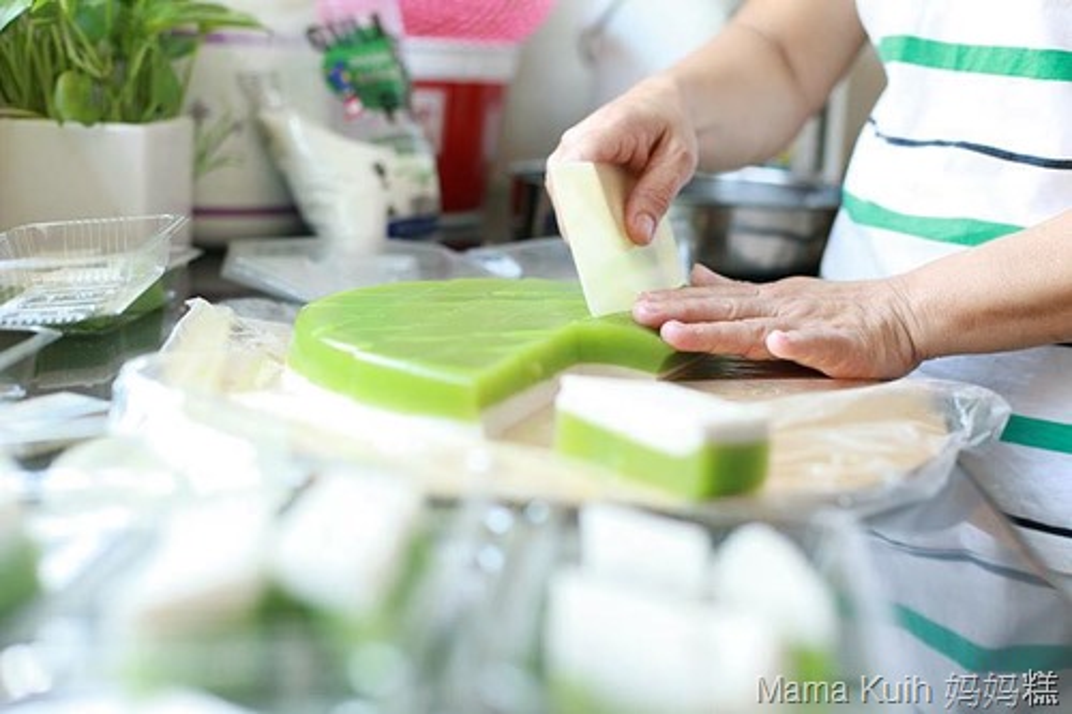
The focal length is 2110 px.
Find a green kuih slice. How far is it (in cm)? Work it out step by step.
Location: (464, 344)
Opposite edges: (292, 348), (687, 357)
Apparent size = √((687 - 292)² + (357 - 348)²) = 395 px
True size ≈ 20.8 cm
Distance from the camera = focal length × true size / apparent size = 2110 × 20.8 / 395 = 111.1 cm
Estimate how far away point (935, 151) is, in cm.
135.1
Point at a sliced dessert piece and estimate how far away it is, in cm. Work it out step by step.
Location: (663, 434)
Opposite edges: (556, 408), (768, 459)
Apparent size = √((768 - 556)² + (459 - 408)²) = 218 px
True size ≈ 9.9 cm
Distance from the camera = focal length × true size / apparent size = 2110 × 9.9 / 218 = 95.8 cm
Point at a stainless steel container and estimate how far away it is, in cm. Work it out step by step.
Location: (721, 217)
Opposite edges: (511, 200), (828, 230)
Apparent size = √((828 - 511)² + (230 - 200)²) = 318 px
True size ≈ 26.1 cm
Distance from the camera = focal length × true size / apparent size = 2110 × 26.1 / 318 = 173.2 cm
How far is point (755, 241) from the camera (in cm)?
172.0
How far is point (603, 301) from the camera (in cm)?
121.3
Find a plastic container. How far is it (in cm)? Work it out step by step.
Location: (459, 110)
Opposite edges: (457, 41), (466, 213)
Apparent size = √((466 - 457)² + (213 - 41)²) = 172 px
True size ≈ 15.5 cm
Distance from the camera = focal length × true size / apparent size = 2110 × 15.5 / 172 = 190.1 cm
